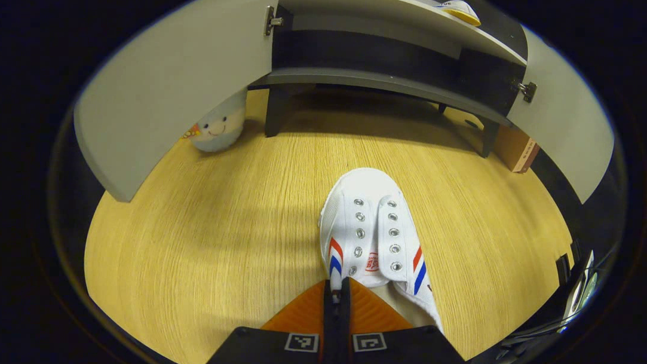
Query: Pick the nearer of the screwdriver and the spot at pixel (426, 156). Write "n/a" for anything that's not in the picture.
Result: n/a
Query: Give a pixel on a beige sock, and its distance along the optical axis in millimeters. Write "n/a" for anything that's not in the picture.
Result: n/a
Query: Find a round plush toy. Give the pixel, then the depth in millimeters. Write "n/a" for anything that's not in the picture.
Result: (216, 127), 256 millimeters
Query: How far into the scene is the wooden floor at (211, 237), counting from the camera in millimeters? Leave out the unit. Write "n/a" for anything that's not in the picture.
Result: 186
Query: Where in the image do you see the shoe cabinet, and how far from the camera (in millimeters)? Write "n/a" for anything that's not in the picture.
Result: (372, 83), 239 millimeters
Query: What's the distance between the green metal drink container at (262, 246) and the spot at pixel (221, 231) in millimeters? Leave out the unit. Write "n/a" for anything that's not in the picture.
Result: n/a
